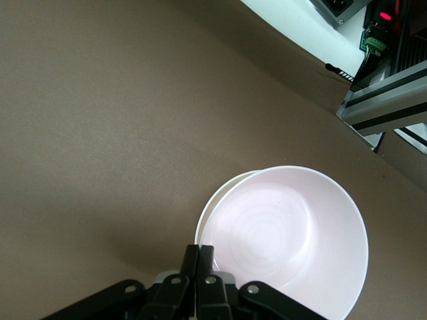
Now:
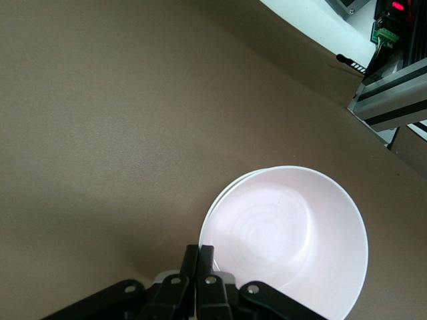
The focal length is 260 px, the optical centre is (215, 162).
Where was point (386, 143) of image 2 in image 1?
[372, 147]
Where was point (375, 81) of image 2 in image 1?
[362, 89]
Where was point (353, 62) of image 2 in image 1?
[341, 71]
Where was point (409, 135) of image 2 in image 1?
[395, 139]
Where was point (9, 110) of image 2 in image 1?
[19, 117]
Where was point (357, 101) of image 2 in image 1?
[345, 107]
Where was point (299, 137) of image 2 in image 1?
[289, 141]
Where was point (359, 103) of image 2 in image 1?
[347, 108]
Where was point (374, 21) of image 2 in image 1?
[363, 29]
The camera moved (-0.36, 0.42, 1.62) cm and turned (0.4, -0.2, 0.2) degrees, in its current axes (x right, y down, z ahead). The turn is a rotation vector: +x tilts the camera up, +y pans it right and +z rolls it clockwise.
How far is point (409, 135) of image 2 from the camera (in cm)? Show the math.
Match in image 1: (395, 139)
Lens distortion: small
With the camera's turn undone = (395, 139) rotated by (-0.4, 0.2, -0.2) degrees = (396, 140)
Parallax in x = 396 - 409 = -13 px
Pixels from centre = 396 - 215 = 181 px
Depth = (focal length × move right - pixels from centre × move ahead) / parallax = (260 × (-0.36) - 181 × 1.62) / (-13) = (-93.6 - 293.22) / (-13) = -386.82 / (-13) = 29.8 cm
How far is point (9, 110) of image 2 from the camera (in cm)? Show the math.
Match in image 1: (19, 117)
Lens distortion: small
With the camera's turn undone = (19, 117) rotated by (-0.4, 0.2, -0.2) degrees = (20, 120)
Parallax in x = 20 - 9 = 11 px
Pixels from centre = 20 - 215 = -195 px
Depth = (focal length × move right - pixels from centre × move ahead) / parallax = (260 × (-0.36) - (-195) × 1.62) / 11 = (-93.6 - (-315.9)) / 11 = 222.3 / 11 = 20.2 cm
